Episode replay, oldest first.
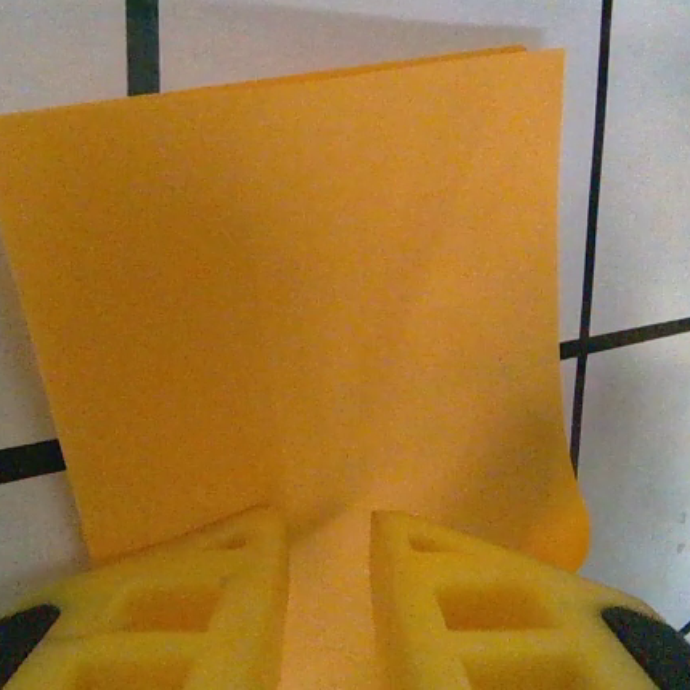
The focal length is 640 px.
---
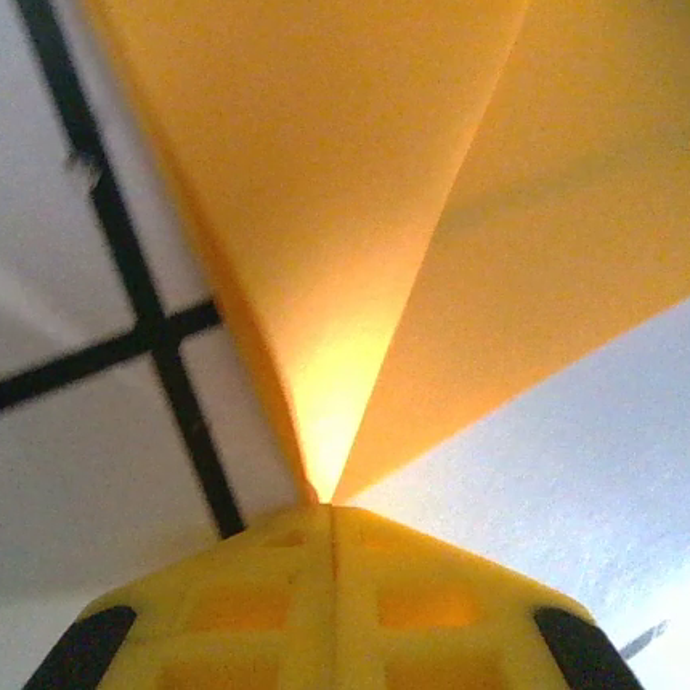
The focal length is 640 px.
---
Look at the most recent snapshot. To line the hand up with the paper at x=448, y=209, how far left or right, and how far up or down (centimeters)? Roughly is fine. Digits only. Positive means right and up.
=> [+2, +4]
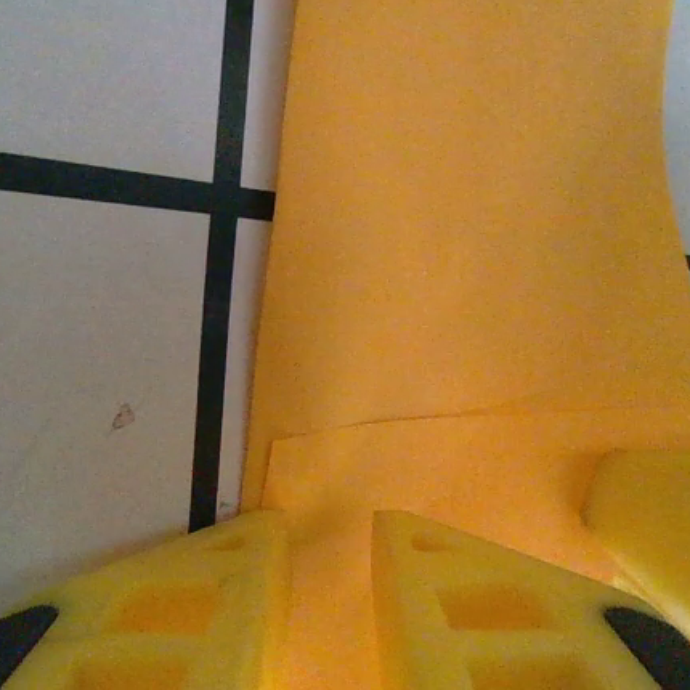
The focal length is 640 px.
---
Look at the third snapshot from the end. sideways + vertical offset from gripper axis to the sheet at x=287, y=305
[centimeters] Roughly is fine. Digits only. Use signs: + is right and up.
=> [-1, +3]
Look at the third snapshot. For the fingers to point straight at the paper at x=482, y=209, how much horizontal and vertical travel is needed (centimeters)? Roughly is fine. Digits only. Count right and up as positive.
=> [+3, +4]
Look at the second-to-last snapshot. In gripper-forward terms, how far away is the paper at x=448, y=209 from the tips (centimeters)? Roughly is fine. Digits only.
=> 2
